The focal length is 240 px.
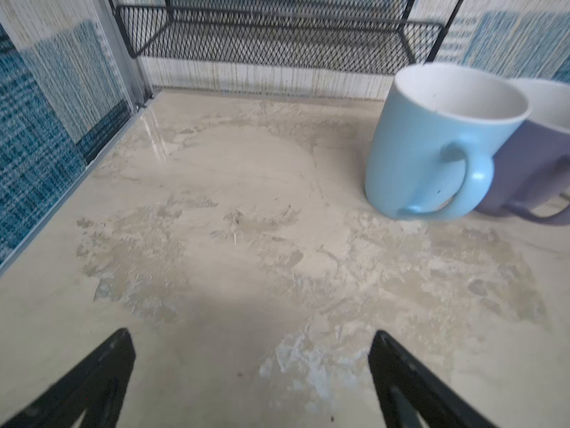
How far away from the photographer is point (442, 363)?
0.566 ft

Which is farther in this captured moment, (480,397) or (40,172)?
(40,172)

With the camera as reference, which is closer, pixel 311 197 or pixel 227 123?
pixel 311 197

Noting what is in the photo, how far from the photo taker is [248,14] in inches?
12.79

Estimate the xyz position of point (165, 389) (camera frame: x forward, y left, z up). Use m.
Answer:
(0.143, 0.075, -0.102)

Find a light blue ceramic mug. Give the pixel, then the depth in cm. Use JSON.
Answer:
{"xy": [435, 141], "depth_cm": 17.1}

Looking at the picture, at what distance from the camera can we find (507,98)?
0.19 meters

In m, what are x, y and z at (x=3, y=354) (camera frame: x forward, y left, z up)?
(0.140, 0.190, -0.090)

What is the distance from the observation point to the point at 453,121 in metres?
0.16

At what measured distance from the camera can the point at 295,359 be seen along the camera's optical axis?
0.532 feet

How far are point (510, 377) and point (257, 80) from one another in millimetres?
415

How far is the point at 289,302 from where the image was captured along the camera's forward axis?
0.18 meters

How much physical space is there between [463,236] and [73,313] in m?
0.33

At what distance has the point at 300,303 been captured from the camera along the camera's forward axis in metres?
0.18

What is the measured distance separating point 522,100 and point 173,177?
11.50 inches

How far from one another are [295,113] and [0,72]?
0.34m

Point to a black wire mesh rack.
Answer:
(277, 33)

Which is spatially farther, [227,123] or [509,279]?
[227,123]

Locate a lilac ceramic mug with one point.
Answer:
(547, 155)

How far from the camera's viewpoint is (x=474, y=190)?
151 millimetres
